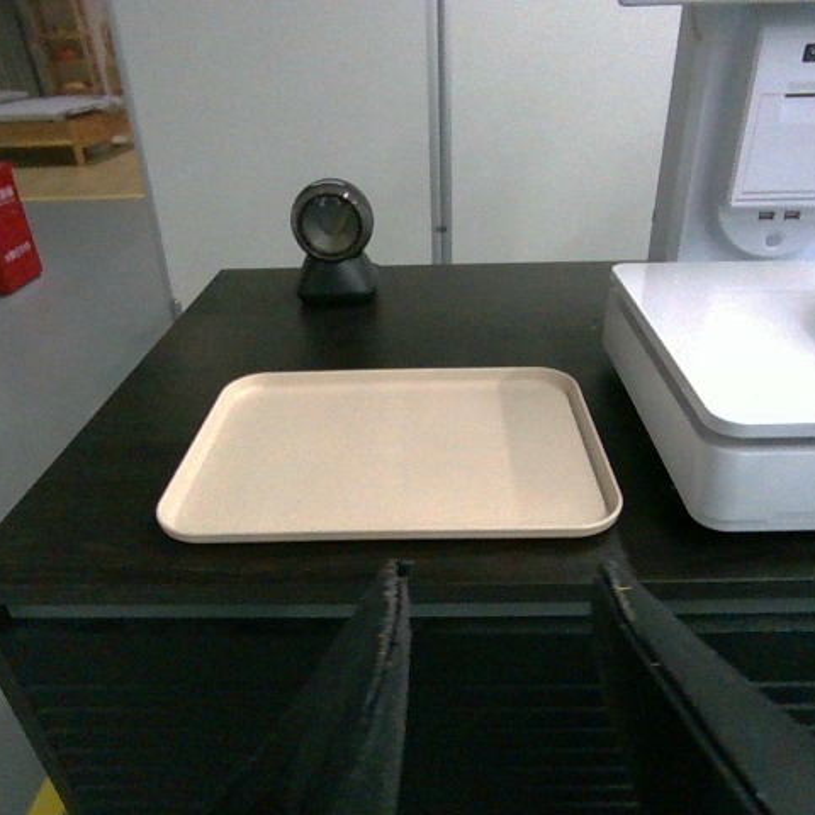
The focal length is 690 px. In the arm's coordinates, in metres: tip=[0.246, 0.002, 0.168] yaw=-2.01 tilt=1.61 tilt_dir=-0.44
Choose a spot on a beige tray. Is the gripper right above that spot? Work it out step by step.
Beige tray: pixel (384, 450)
Spot straight below the gripper: below the image
Offset right in the image ≈ -0.044 m
Offset up in the image ≈ 0.367 m
Image right, in the arm's axes = (cos(yaw), sin(yaw)) = (cos(-2.01), sin(-2.01)) = (-0.425, -0.905)
Image up, in the arm's axes = (-sin(yaw), cos(yaw)) = (0.905, -0.425)
Move = offset right × image right + offset up × image up = -0.044 × (-0.425, -0.905) + 0.367 × (0.905, -0.425) = (0.351, -0.116) m
Goal = tip + move = (0.246, 0.002) + (0.351, -0.116) = (0.597, -0.114) m
Length of the move = √(0.351² + (-0.116)²) = 0.370 m
Lined up (within 0.02 m)? 0.370 ≥ 0.02, so no
